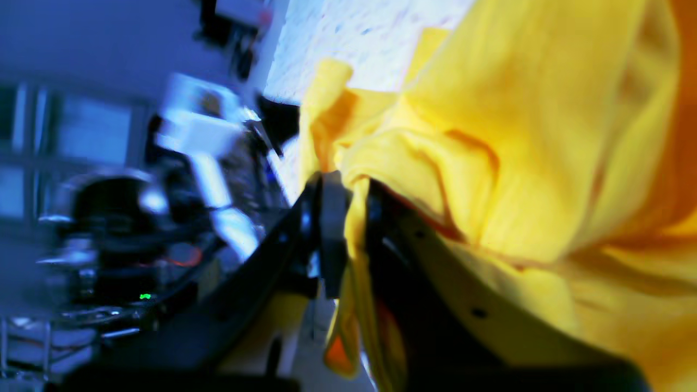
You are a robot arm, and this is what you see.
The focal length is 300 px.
is the camera less than 60 cm away from the point at (383,23) Answer: Yes.
how far between the point at (383,23) and the point at (399,32)
Answer in a sentence. Answer: The distance separating the point at (383,23) and the point at (399,32) is roughly 4.4 cm.
Distance of the point at (358,46) from the lens? Tell me briefly. Answer: The scene depth at the point at (358,46) is 36.7 cm.
Depth reading at the point at (399,32)? Answer in a sentence. Answer: In camera coordinates, the point at (399,32) has a depth of 30.0 cm.
